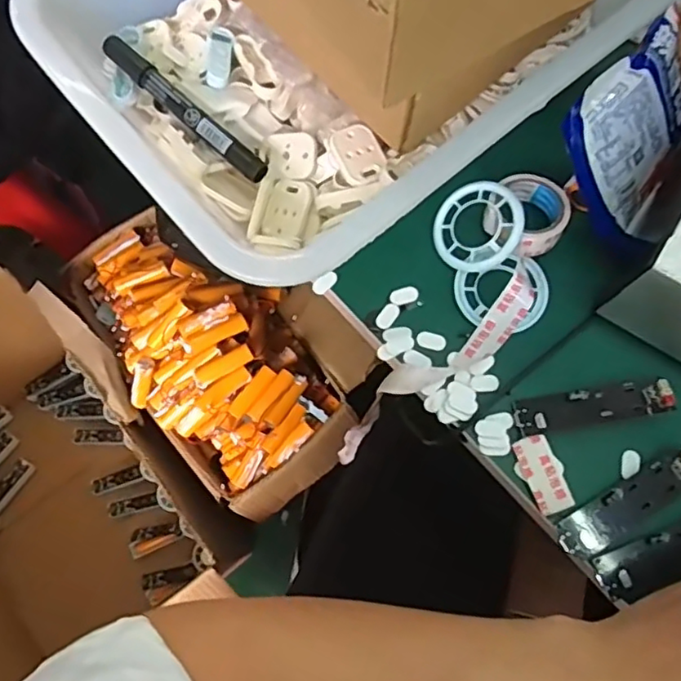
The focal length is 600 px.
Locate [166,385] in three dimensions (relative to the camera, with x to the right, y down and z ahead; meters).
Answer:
(-0.215, 0.056, 0.743)

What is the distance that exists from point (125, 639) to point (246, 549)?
0.741 m

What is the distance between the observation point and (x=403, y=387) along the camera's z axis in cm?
36.8

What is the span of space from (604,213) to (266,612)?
1.036 ft

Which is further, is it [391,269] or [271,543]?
[271,543]

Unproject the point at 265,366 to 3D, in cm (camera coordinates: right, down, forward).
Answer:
(-9.1, 3.1, 73.3)

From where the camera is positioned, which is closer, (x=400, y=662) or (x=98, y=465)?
(x=400, y=662)

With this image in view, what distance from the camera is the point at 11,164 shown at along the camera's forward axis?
72.5 centimetres

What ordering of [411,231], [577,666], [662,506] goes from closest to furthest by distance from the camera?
[577,666]
[662,506]
[411,231]

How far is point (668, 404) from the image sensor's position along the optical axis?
35.6 centimetres

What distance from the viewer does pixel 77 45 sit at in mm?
380

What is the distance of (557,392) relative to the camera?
366 millimetres

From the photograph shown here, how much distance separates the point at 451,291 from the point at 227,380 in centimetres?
39.3

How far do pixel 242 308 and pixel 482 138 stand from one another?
47.7 centimetres

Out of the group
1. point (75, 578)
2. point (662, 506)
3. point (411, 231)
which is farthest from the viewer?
point (75, 578)

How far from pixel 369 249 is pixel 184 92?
152 millimetres

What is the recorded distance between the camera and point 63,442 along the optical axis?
105.4 centimetres

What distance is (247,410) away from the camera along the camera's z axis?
73.0 centimetres

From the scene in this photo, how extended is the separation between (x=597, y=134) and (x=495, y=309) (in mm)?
116

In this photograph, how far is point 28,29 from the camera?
1.160ft

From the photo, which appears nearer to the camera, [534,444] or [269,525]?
[534,444]

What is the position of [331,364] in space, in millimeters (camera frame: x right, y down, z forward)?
(-11, 32, 800)

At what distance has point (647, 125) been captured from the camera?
1.204ft
